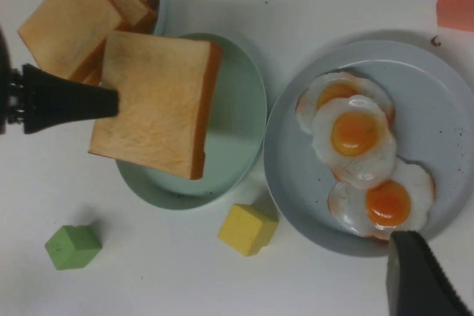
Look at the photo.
If the green block at 73,246 and the yellow cube at 248,227 were accidentally swapped, on which side of the yellow cube at 248,227 would the green block at 73,246 then be, left or right? Answer: right
Suppose the green block at 73,246 is dragged straight away from the yellow cube at 248,227. Which way does it move in the camera's view, right or left? Answer: left
